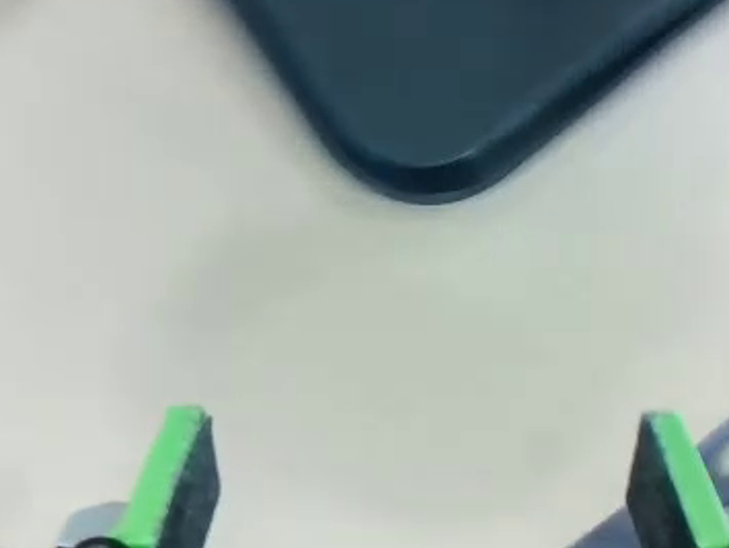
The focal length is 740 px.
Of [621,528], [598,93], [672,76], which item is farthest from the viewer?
[621,528]

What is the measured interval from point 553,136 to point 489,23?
56 millimetres

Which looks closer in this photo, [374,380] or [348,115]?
[348,115]

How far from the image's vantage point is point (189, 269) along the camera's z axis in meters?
0.30

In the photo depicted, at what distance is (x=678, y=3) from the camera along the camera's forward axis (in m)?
0.32

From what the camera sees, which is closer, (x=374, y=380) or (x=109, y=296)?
(x=109, y=296)

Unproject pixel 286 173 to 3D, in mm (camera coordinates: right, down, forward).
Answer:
(-32, -40, 298)

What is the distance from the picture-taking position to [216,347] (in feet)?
1.03

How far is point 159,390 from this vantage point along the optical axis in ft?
1.03

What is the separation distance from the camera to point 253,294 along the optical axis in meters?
0.31

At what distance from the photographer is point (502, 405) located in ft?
1.20

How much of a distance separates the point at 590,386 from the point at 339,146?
0.628ft

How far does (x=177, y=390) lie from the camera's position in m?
0.32

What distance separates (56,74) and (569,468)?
325 millimetres

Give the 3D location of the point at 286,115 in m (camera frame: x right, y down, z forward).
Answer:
(-0.032, -0.063, 0.291)

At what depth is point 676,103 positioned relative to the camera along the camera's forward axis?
340mm

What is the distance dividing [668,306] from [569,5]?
0.17 m

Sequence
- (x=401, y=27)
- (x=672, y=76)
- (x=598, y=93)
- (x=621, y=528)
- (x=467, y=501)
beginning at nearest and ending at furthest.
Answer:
(x=401, y=27), (x=598, y=93), (x=672, y=76), (x=467, y=501), (x=621, y=528)

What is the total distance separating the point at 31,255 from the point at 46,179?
3.1cm

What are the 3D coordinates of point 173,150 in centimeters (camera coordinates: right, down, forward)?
(-7.5, -4.8, 28.3)

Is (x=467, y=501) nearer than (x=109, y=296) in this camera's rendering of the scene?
No

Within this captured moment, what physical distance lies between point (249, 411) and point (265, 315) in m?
0.05

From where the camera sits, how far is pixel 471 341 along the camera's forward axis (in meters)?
0.35
